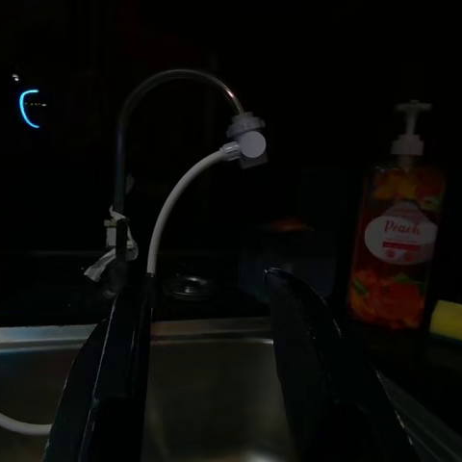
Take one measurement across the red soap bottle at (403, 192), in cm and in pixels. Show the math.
Real size ≈ 27.0 cm
Endpoints: (381, 325), (419, 102)
Size in pixels = √((419 − 381)² + (325 − 102)²) = 226 px
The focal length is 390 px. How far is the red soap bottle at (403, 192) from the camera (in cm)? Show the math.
Depth = focal length × real size / size in pixels = 390 × 27.0 / 226 = 46.6 cm
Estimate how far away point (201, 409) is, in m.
0.508
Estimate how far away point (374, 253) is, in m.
0.475
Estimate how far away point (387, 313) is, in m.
0.479
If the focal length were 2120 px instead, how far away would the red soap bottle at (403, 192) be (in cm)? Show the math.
Depth = focal length × real size / size in pixels = 2120 × 27.0 / 226 = 253.3 cm
